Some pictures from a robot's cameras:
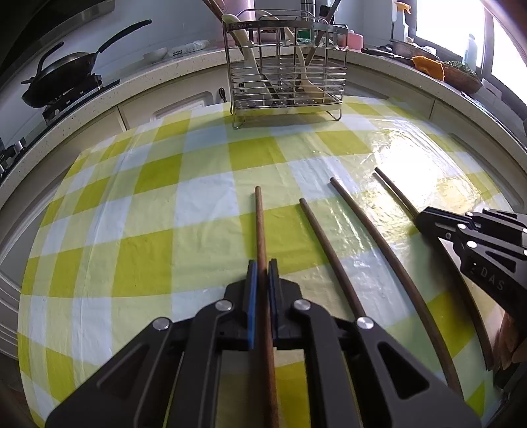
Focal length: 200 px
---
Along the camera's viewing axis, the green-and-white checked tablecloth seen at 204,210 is 16.9 cm out.
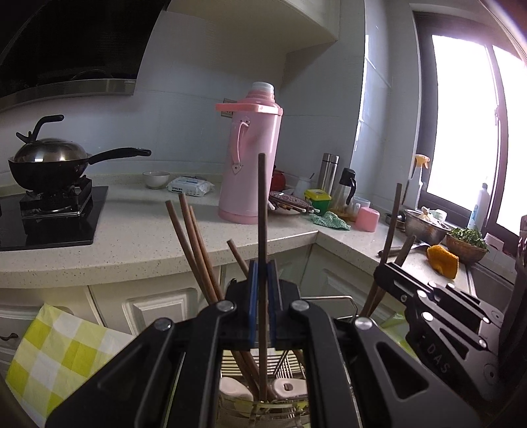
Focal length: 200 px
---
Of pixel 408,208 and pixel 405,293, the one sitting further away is pixel 408,208.
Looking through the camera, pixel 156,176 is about 66.2 cm away.
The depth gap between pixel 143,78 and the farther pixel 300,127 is 31.9 cm.
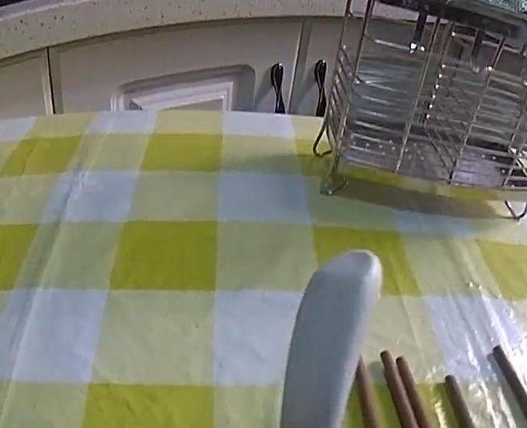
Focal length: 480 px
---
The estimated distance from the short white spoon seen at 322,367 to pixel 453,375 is 15.8 cm.
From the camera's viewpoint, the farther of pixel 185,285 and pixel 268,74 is pixel 268,74.
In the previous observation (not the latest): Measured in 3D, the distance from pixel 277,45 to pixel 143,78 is 73.7 cm.
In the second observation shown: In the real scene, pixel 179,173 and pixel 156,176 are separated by 20.0 cm, point to point.
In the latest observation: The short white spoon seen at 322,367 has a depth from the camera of 9.0 cm.
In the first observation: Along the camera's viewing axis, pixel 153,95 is 35.3 cm out.
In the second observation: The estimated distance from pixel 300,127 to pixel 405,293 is 93.4 cm.
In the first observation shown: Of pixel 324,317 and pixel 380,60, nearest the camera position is pixel 324,317.
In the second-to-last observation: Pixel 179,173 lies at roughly 85.6 cm from the camera.
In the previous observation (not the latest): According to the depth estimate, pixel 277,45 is 83.6 cm from the camera.
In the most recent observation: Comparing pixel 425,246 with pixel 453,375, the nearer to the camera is pixel 453,375.
